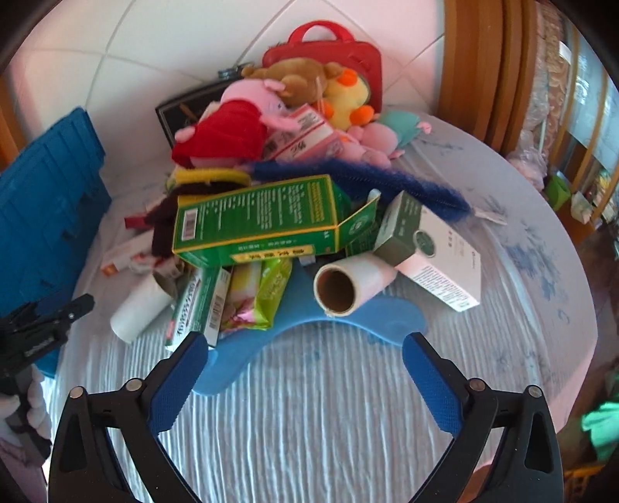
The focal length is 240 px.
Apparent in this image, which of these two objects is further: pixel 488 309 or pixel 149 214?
pixel 149 214

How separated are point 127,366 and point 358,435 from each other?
0.30 m

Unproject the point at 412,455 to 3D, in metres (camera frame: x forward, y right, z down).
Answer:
(0.163, 0.107, 0.192)

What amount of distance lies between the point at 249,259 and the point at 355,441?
215 mm

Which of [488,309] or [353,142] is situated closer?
[488,309]

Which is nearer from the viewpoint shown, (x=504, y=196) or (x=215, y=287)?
(x=215, y=287)

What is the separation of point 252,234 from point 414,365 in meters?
0.16

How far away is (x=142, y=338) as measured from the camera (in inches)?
10.43

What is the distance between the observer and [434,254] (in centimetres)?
21.7

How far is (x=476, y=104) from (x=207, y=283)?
975 mm

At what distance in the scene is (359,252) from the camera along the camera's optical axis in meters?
0.27

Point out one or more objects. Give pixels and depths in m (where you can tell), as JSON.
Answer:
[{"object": "yellow duck", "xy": [348, 97], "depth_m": 0.372}, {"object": "long green carton", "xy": [255, 221], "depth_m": 0.203}, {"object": "grey-and-white box", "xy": [430, 252], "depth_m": 0.216}, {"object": "flat blue mat", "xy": [298, 301], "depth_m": 0.251}, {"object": "fuzzy blue strip", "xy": [360, 178], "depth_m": 0.241}, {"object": "red carry case", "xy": [333, 50]}]

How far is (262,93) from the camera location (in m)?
0.27

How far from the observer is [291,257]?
245 mm

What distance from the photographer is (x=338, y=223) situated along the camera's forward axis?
19.9 cm

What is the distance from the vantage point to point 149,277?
25.4 cm

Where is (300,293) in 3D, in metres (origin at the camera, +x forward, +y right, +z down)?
(0.255, -0.006, 0.032)

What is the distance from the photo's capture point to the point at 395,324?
0.24 meters
